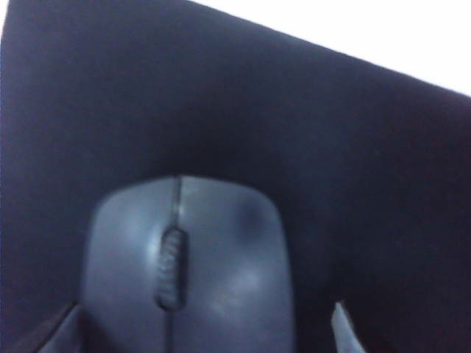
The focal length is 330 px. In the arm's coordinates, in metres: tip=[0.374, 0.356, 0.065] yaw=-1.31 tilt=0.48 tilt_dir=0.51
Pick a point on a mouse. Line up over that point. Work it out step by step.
Mouse: at (188, 265)
Spot straight below the gripper: (208, 305)
Error right in the picture ≈ -0.005 m
Error up in the picture ≈ 0.013 m
Picture right, in the arm's axes = (cos(yaw), sin(yaw)) = (cos(-1.31), sin(-1.31)) = (0.258, -0.966)
Picture up, in the arm's axes = (-sin(yaw), cos(yaw)) = (0.966, 0.258)
Move = error right × picture right + error up × picture up = -0.005 × (0.258, -0.966) + 0.013 × (0.966, 0.258) = (0.011, 0.008) m
New position = tip + move = (0.374, 0.356) + (0.011, 0.008) = (0.385, 0.364) m
Length of the move = √(0.011² + 0.008²) = 0.014 m
Lined up before the move (within 0.02 m)? 0.014 < 0.02, so yes
